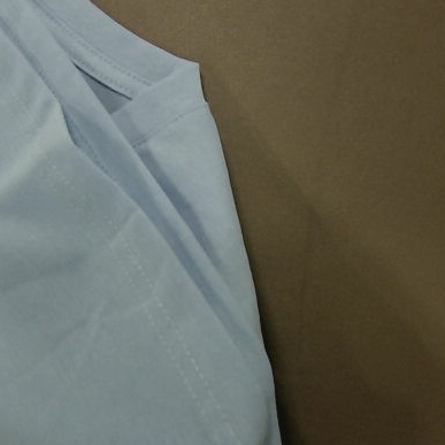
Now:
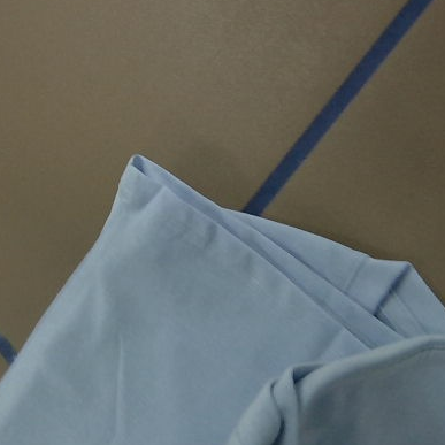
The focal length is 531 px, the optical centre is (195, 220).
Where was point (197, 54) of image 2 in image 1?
out of view
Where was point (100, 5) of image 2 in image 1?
out of view
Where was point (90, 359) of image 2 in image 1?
out of view
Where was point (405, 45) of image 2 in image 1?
out of view
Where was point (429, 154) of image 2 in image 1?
out of view
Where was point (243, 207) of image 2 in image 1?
out of view
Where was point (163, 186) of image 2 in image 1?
out of view
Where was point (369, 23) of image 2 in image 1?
out of view
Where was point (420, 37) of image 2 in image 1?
out of view
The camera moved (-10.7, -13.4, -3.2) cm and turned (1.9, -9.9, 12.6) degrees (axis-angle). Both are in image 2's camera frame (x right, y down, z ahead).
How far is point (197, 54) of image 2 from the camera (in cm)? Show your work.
In image 1: out of view, so can't triangulate
Depth ~ 31.8 cm
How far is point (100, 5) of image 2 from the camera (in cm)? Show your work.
In image 1: out of view, so can't triangulate
Depth ~ 34.8 cm
